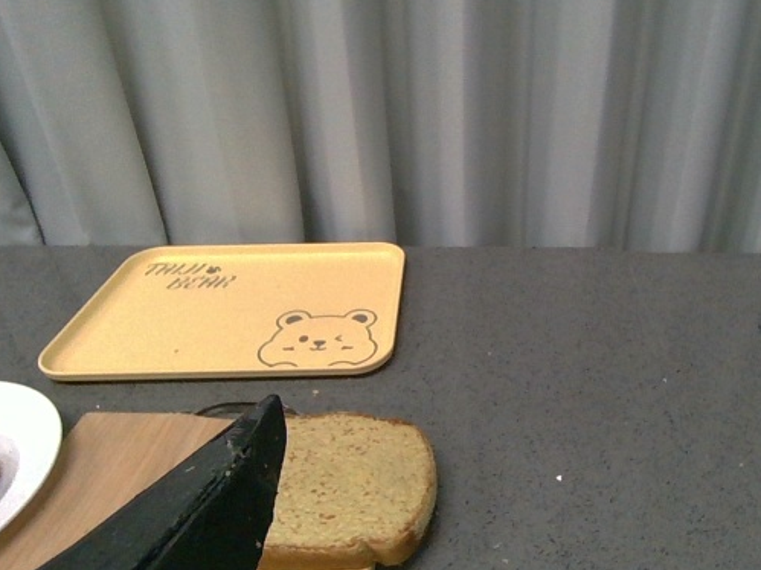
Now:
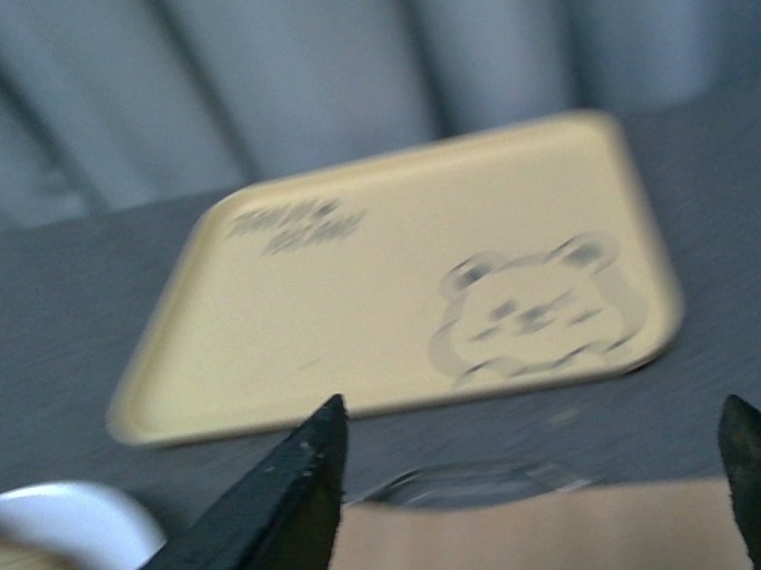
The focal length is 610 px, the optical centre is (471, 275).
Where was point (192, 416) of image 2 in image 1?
[91, 370]
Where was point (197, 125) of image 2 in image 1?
[140, 198]
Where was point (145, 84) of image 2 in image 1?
[114, 166]
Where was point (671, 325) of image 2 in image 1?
[390, 356]
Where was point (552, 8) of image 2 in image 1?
[384, 176]
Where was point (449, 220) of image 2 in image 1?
[291, 288]
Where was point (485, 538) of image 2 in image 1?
hidden
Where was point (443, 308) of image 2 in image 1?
[269, 333]
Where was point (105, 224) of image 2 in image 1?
[46, 253]
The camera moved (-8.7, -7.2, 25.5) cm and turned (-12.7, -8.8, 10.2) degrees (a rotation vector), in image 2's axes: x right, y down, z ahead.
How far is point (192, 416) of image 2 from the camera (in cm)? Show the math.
Match in image 1: (91, 370)
Lens distortion: small
With the camera's turn undone = (91, 370) rotated by (12.7, 8.8, -10.2) degrees = (225, 284)
Disparity in y = 284 - 416 = -132 px
Pixels from centre = 284 - 275 = 9 px
Depth = (focal length * move down - pixels from centre * move ahead) / disparity = (610 * (-7.2) - 9 * 25.5) / (-132) = (-4392 - 229.5) / (-132) = -4621.5 / (-132) = 35.0 cm
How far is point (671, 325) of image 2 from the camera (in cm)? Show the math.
Match in image 1: (390, 356)
Lens distortion: small
With the camera's turn undone = (390, 356) rotated by (12.7, 8.8, -10.2) degrees = (488, 225)
Disparity in x = 488 - 671 = -183 px
Pixels from centre = 488 - 471 = 17 px
Depth = (focal length * move right - pixels from centre * move ahead) / disparity = (610 * (-8.7) - 17 * 25.5) / (-183) = (-5307 - 433.5) / (-183) = -5740.5 / (-183) = 31.4 cm
